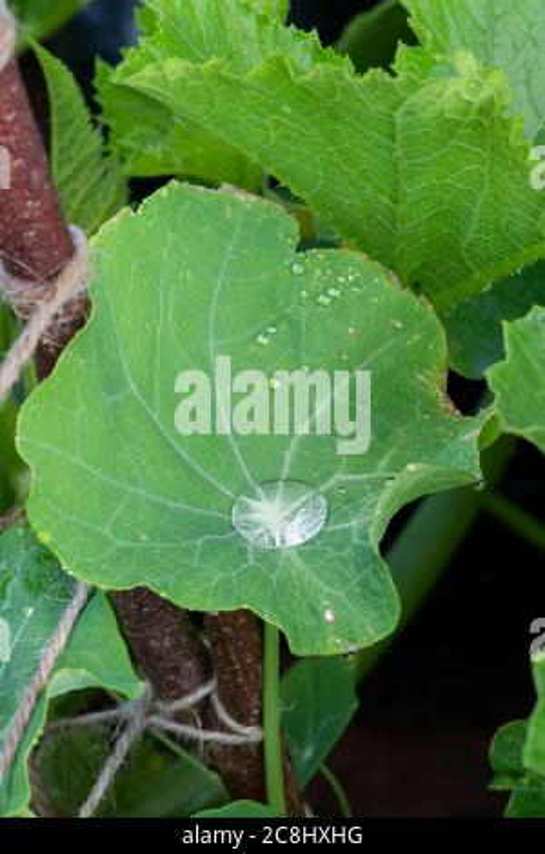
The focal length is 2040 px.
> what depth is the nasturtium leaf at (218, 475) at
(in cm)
Somewhere near 39.2 centimetres.
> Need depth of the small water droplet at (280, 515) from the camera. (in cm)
38.7 centimetres.
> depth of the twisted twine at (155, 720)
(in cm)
I'd estimate 41.9 centimetres.
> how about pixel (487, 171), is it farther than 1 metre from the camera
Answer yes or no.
No
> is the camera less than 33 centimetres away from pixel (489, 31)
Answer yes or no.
No
